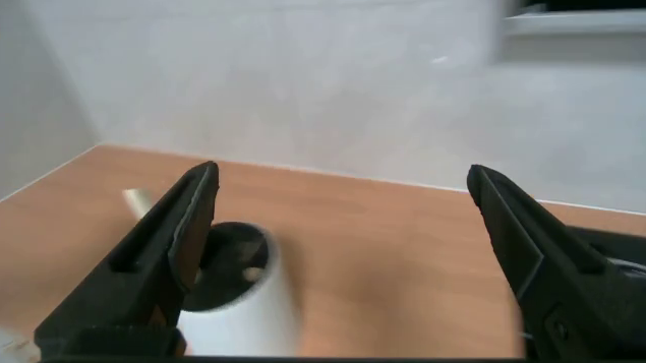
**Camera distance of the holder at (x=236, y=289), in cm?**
40.0 centimeters.

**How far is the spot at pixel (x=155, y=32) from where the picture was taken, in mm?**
824 millimeters.

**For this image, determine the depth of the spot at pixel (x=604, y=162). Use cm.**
64.9 centimeters.

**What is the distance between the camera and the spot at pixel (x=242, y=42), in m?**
0.758 meters.

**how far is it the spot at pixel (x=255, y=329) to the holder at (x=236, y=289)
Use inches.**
2.1 inches.

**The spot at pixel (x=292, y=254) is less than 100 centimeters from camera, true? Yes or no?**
Yes.

